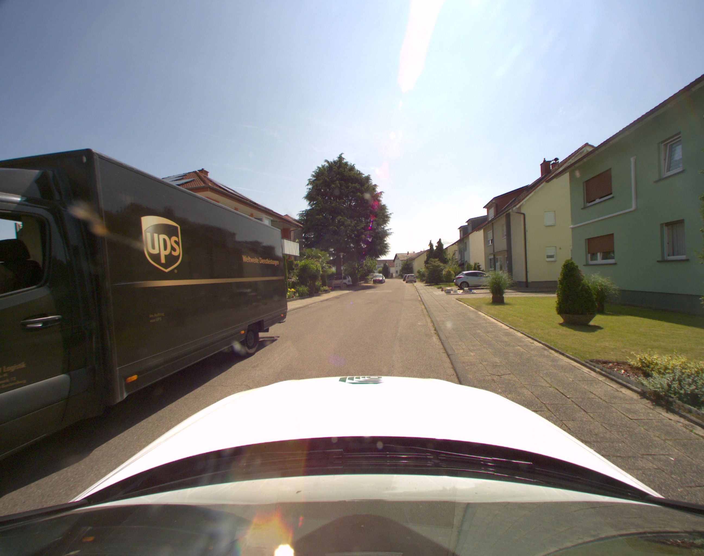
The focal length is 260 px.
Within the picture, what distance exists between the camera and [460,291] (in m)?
19.7

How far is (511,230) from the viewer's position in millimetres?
22558

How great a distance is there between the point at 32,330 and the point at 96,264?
734 millimetres

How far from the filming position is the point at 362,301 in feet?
50.4

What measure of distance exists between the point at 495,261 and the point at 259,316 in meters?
26.4

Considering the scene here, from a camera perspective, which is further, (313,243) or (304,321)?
(313,243)

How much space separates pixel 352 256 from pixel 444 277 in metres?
11.7

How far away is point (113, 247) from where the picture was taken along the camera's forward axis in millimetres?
2744

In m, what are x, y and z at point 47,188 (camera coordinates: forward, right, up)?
(2.35, -2.75, 0.77)

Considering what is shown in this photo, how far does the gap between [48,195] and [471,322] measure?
845 cm

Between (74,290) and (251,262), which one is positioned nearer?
(74,290)

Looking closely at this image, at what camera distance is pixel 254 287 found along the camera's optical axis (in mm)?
5303

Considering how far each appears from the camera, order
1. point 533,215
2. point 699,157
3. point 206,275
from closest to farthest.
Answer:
point 699,157, point 206,275, point 533,215

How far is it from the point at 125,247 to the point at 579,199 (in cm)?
1733

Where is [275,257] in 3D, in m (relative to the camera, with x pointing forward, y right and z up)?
(6.45, -1.99, 0.46)

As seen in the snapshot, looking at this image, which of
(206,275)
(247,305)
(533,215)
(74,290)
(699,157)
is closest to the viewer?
(74,290)

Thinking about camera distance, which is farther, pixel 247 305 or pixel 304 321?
pixel 304 321

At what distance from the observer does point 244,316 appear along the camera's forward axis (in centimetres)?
490

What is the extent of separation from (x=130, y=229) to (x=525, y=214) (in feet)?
77.5

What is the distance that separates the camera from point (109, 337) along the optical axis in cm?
258

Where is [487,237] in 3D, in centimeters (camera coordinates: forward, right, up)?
(2972, 1470, 438)

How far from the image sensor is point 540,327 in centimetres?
654

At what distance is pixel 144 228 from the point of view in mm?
2969
